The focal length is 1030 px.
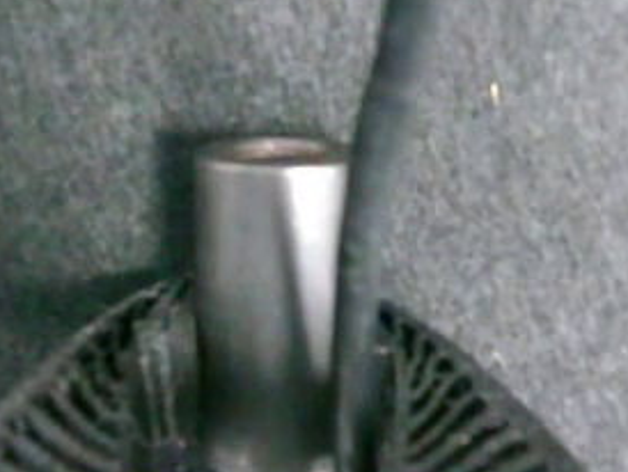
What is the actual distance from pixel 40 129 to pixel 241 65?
0.029m

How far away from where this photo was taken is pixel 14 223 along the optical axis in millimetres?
147

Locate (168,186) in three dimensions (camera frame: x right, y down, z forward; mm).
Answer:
(-21, -7, 146)

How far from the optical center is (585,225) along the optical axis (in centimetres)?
15.3

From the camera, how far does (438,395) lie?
0.110 metres

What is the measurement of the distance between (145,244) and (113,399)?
0.042 metres

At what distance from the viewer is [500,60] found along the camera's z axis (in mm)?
149

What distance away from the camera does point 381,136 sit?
0.147 metres

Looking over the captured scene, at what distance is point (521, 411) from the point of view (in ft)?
0.349

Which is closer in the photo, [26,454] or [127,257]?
[26,454]

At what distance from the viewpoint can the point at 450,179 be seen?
152mm

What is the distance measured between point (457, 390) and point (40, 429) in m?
0.043

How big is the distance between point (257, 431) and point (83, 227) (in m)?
0.040

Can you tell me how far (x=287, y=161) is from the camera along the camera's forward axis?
12.2 cm

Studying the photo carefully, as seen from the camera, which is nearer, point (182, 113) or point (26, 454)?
point (26, 454)

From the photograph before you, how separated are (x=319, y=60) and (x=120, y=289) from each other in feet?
0.141

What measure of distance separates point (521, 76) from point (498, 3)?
0.037 feet

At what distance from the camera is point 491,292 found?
0.155m

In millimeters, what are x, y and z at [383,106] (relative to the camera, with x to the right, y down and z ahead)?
(10, -19, 147)

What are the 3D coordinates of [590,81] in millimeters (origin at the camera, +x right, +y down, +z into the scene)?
(40, -23, 149)
